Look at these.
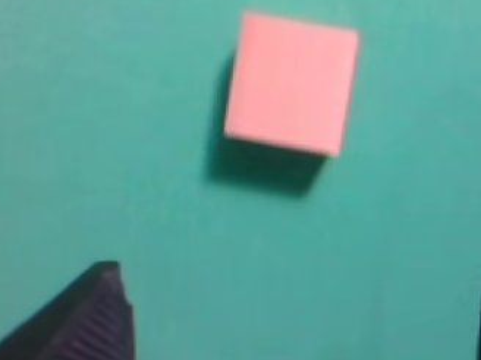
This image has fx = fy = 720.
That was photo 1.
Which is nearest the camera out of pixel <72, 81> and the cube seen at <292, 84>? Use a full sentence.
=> Comparing how far pixel <72, 81> and the cube seen at <292, 84> are from the camera, the nearer is the cube seen at <292, 84>.
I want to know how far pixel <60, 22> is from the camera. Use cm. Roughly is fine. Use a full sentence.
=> In this image, the depth of pixel <60, 22> is roughly 21 cm.
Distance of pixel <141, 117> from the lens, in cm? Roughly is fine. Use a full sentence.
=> The distance between the camera and pixel <141, 117> comes out to 21 cm.
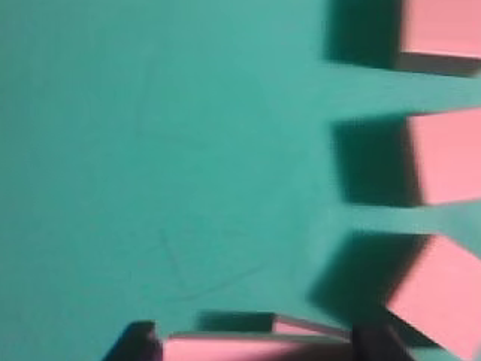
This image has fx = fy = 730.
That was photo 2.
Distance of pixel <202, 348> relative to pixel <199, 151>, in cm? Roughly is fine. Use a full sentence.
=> Pixel <202, 348> lies at a distance from pixel <199, 151> of about 17 cm.
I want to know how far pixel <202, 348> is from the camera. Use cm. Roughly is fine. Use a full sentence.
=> The depth of pixel <202, 348> is 11 cm.
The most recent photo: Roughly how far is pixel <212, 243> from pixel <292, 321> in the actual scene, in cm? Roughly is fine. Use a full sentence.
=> The distance separating pixel <212, 243> and pixel <292, 321> is roughly 4 cm.
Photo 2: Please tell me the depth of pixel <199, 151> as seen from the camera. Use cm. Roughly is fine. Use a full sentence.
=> The estimated depth of pixel <199, 151> from the camera is 28 cm.
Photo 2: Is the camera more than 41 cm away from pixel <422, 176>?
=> nope
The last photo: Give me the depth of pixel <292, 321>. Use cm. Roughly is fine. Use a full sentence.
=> Along the camera's viewing axis, pixel <292, 321> is 26 cm out.
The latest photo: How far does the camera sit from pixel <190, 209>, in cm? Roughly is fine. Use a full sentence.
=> The distance from the camera to pixel <190, 209> is 28 cm.
